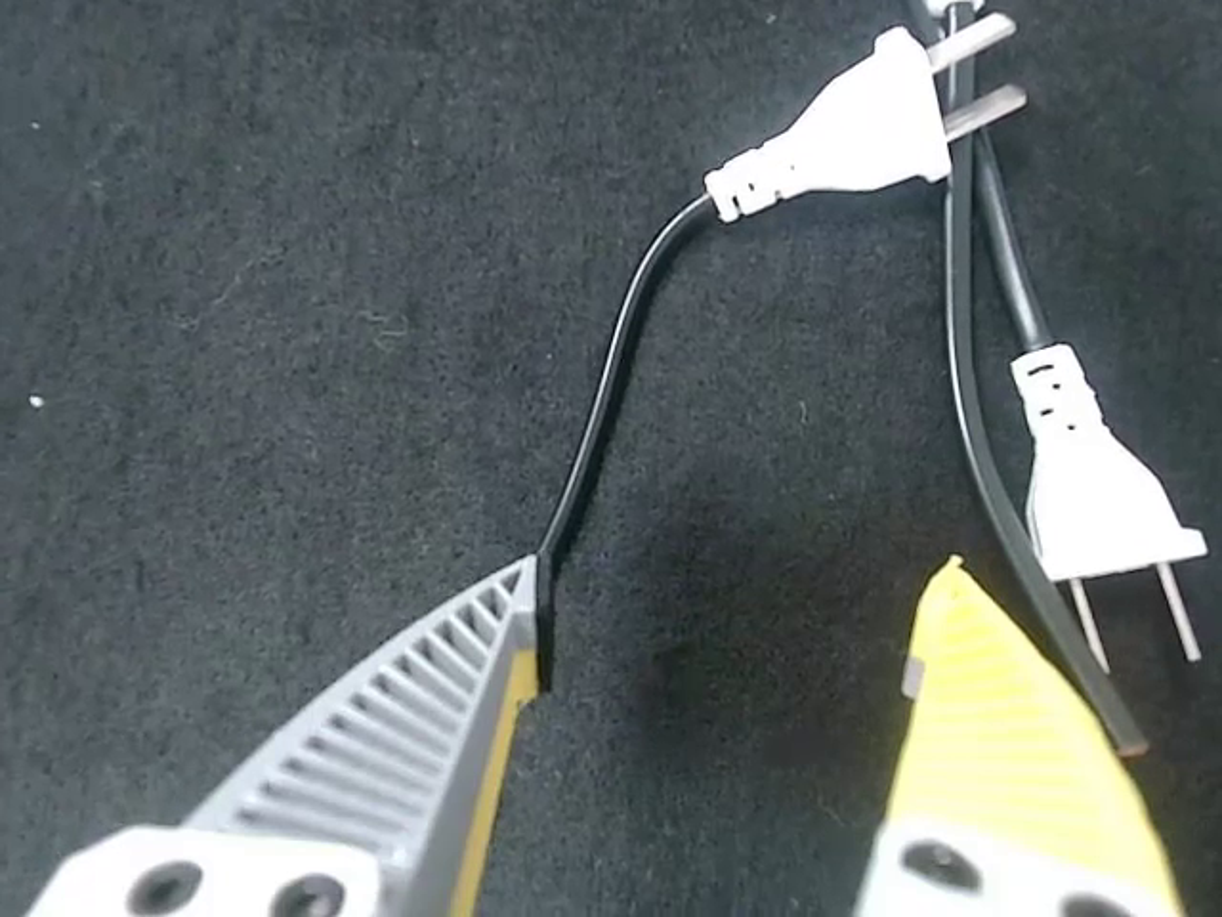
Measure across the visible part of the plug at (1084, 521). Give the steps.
Physical size: about 2.1 cm
Opposite edges: (1037, 550), (1157, 479)
Apparent size = sqrt((1157 - 1037)^2 + (550 - 479)^2) = 139 px
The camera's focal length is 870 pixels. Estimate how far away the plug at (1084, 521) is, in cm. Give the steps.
Distance from the camera = focal length * physical size / apparent size = 870 * 2.1 / 139 = 13.1 cm
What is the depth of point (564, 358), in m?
0.159
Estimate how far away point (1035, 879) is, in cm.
6.9
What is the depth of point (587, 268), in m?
0.160
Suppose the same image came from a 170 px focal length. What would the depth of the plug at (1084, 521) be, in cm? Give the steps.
Distance from the camera = focal length * physical size / apparent size = 170 * 2.1 / 139 = 2.6 cm
